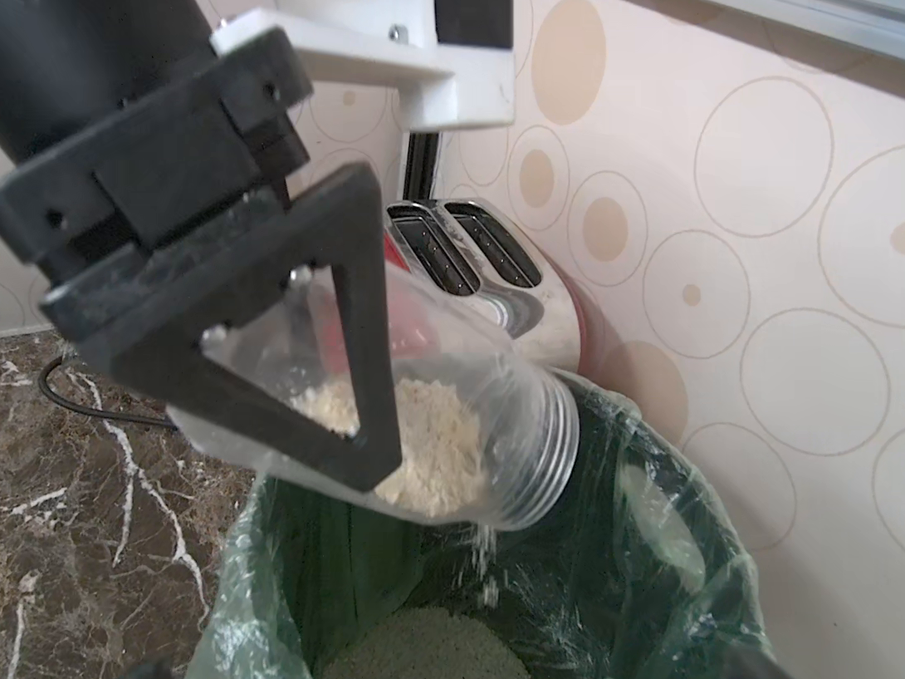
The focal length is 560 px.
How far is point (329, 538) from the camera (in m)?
0.29
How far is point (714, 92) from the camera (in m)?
0.43
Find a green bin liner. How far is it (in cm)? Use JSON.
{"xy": [623, 609], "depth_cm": 29.4}
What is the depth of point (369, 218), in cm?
12.2
